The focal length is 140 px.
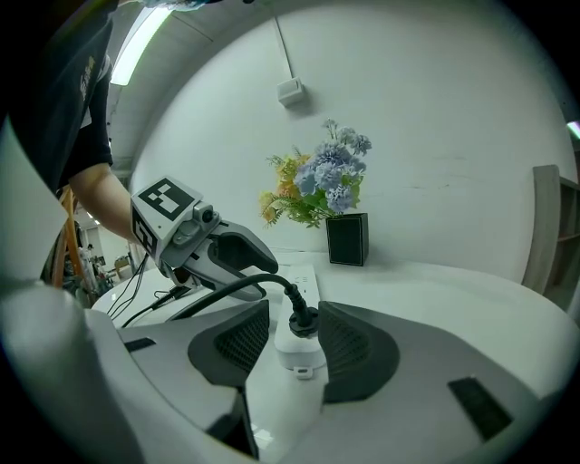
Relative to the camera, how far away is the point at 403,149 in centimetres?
30.8

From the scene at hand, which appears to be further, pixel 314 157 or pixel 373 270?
pixel 373 270

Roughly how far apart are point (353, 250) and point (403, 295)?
0.151m

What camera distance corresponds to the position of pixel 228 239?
197mm

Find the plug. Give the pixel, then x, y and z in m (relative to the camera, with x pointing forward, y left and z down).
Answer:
[302,322], at (0.121, -0.010, 0.089)

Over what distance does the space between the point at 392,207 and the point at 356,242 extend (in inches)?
7.61

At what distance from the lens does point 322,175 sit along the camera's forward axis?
19.4cm

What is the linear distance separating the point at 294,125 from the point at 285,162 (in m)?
0.270

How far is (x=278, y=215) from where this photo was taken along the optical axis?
0.294 m

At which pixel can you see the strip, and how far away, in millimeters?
(298, 354), 102 millimeters

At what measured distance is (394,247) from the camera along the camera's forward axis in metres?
0.374

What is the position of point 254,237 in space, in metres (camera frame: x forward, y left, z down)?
(0.212, 0.060, 0.010)

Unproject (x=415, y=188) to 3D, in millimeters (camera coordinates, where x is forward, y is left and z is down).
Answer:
(319, -372, -129)

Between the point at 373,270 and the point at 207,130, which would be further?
the point at 207,130

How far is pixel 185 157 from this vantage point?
0.698 meters

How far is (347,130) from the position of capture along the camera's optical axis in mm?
215

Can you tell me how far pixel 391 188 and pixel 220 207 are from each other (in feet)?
2.317

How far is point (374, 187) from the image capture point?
369 millimetres

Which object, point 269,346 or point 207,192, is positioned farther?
point 207,192
